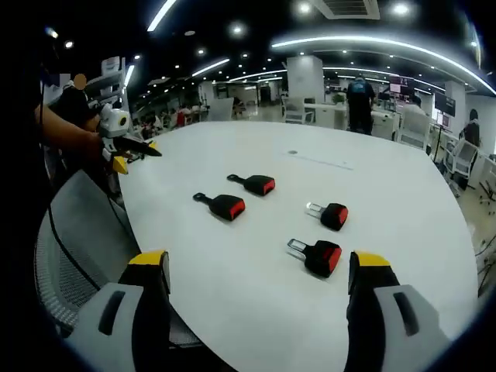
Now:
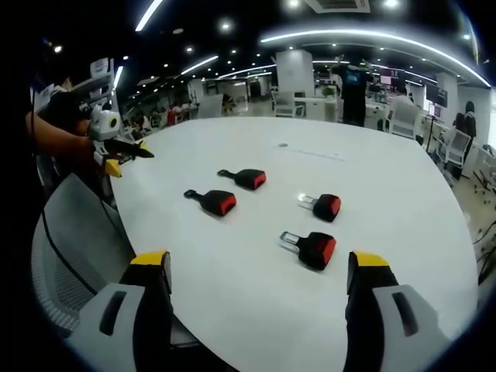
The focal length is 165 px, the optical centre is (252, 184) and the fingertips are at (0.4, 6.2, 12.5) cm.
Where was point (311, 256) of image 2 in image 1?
[317, 264]
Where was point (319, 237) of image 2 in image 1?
[325, 245]
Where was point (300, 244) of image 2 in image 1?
[306, 252]
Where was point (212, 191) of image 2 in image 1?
[222, 196]
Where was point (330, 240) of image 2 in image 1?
[336, 249]
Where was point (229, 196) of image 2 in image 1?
[239, 201]
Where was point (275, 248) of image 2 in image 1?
[281, 255]
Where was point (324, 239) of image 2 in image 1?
[330, 248]
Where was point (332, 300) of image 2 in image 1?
[334, 306]
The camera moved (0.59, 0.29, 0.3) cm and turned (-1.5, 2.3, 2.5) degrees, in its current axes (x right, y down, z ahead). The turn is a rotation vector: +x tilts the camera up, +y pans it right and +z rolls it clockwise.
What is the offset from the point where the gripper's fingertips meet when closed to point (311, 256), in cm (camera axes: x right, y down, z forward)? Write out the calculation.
In image 1: (317, 264)
Lens distortion: too large to triangulate
Estimated depth: about 20.5 cm
Right of the camera: about 8.3 cm
Down from the camera: about 10.2 cm
Offset = (right, down, depth) - fingertips = (8.3, 10.2, 20.5) - (0.4, 6.2, 12.5) = (7.9, 4.0, 8.0) cm
Between the fingers? no
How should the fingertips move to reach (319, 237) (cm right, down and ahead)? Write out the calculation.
In image 1: (325, 245)
Lens distortion: too large to triangulate
Estimated depth: about 22.2 cm
Right of the camera: about 10.0 cm
Down from the camera: about 7.9 cm
Offset = (right, down, depth) - fingertips = (10.0, 7.9, 22.2) - (0.4, 6.2, 12.5) = (9.6, 1.7, 9.7) cm
Between the fingers? no
